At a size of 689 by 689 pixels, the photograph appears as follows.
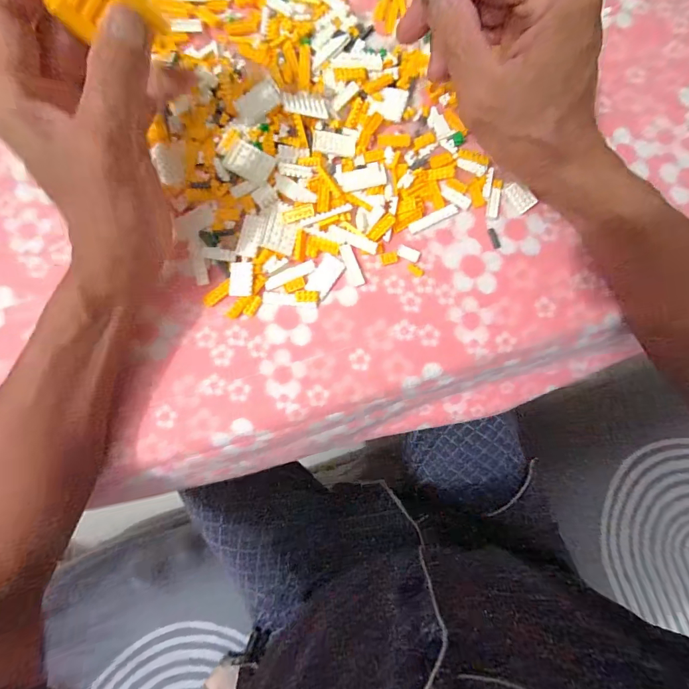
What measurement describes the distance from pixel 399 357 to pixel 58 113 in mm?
235

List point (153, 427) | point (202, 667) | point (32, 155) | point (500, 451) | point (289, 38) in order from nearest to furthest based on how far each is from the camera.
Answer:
1. point (32, 155)
2. point (153, 427)
3. point (289, 38)
4. point (500, 451)
5. point (202, 667)

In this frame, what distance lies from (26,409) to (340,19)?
0.357 m

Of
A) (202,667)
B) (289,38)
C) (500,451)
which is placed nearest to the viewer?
(289,38)

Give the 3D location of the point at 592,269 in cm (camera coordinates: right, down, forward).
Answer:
(18.6, -5.6, 28.5)

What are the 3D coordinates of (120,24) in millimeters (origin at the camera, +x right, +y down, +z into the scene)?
(-103, -147, 174)

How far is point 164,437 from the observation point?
0.895ft

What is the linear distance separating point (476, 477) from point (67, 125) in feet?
1.556

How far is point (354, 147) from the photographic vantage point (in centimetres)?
29.0

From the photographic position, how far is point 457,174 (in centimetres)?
28.9

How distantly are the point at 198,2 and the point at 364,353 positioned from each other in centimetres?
31.1

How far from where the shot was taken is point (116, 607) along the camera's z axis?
0.536 m

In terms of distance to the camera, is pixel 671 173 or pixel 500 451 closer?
pixel 671 173

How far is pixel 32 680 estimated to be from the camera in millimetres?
190

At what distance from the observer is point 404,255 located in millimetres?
285

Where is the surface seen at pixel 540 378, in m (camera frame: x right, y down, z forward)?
(0.209, 0.036, 0.404)

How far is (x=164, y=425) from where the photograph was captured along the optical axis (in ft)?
0.890

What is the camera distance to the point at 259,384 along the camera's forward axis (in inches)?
10.85

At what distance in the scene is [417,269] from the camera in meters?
0.286

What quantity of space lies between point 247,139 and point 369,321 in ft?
0.536

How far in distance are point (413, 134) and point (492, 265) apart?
11.9 cm

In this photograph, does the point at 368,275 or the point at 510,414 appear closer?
the point at 368,275

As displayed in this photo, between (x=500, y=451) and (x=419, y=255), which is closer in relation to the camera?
(x=419, y=255)
